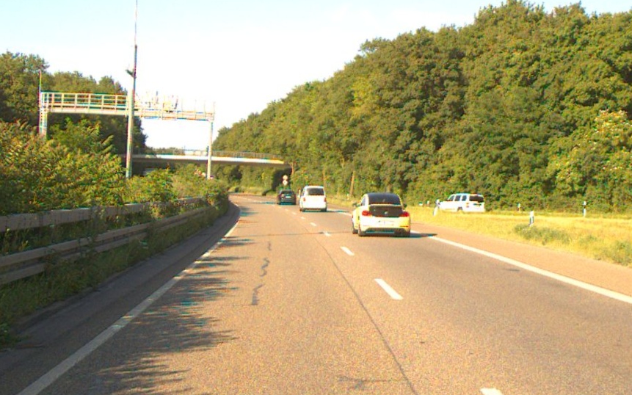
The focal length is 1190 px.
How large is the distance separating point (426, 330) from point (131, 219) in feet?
46.0

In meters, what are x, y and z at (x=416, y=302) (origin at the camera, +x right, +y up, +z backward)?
(1.43, -1.42, -16.75)

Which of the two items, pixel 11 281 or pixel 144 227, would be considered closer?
pixel 11 281

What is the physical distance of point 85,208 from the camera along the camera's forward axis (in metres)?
20.9

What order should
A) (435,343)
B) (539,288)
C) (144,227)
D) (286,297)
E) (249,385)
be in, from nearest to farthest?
(249,385) → (435,343) → (286,297) → (539,288) → (144,227)

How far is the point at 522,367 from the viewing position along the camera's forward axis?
10610 millimetres

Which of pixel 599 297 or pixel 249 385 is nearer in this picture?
pixel 249 385

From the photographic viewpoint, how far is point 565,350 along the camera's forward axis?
11.8 meters

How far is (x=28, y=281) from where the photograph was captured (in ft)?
49.5

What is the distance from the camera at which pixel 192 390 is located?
929 centimetres

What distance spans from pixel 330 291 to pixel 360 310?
2.66m

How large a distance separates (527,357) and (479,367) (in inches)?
30.7

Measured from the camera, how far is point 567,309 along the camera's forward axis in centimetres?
1596

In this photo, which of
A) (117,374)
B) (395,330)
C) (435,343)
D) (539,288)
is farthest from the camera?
(539,288)

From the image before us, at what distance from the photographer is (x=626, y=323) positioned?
46.9 ft

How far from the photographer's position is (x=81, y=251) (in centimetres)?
1823

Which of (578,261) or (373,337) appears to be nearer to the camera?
(373,337)

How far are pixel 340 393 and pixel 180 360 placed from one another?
2.24 m

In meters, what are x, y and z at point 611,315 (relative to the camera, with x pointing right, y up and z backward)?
(3.86, -1.47, -15.42)

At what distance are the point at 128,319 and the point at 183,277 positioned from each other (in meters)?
6.99

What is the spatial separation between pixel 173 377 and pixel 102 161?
61.9 feet

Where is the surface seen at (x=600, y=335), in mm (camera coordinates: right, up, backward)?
(3133, -1455, -12999)

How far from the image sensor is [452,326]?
13.8m
